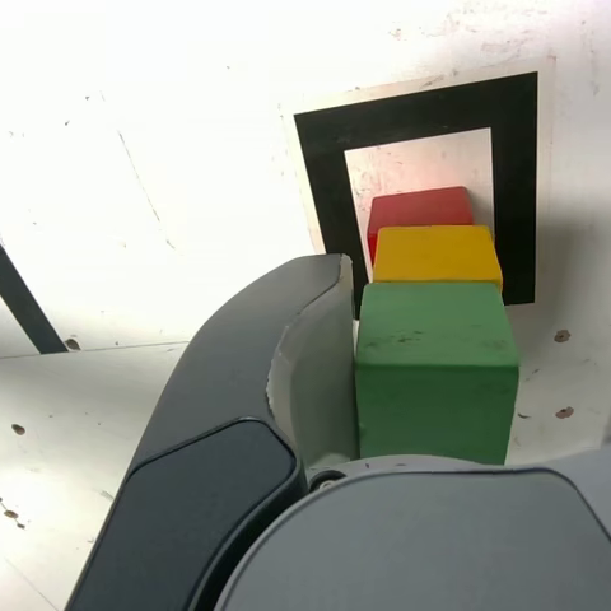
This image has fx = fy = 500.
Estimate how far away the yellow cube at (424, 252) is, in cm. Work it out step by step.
True span ≈ 4.0 cm
Edges: (375, 249), (496, 258)
Apparent span = √((496 - 375)² + (258 - 249)²) = 121 px
Distance from the camera = focal length × true span / apparent span = 500 × 4.0 / 121 = 16.5 cm
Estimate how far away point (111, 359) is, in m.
0.297
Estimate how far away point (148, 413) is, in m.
0.320
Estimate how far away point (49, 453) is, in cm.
35.6
